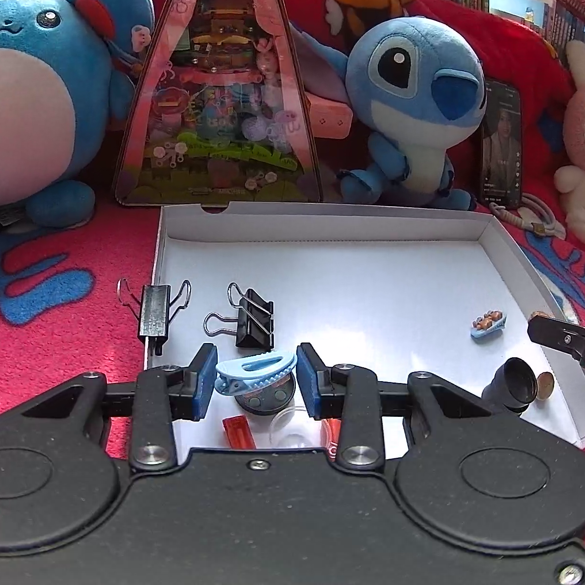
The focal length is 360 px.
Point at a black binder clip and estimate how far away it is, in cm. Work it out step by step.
Location: (254, 318)
Edges: (235, 341), (256, 292)
Span in pixels = √((256 - 235)² + (341 - 292)²) = 53 px
Actual span ≈ 3.2 cm
Distance from the camera = focal length · actual span / span in pixels = 360 · 3.2 / 53 = 21.7 cm
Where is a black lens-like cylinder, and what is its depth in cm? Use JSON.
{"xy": [510, 385], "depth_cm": 17.1}
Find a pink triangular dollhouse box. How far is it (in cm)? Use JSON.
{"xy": [218, 99], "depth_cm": 25.2}
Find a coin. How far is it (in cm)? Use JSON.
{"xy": [545, 385], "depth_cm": 18.4}
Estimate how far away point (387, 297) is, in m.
0.24
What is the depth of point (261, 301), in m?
0.21
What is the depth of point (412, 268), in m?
0.27
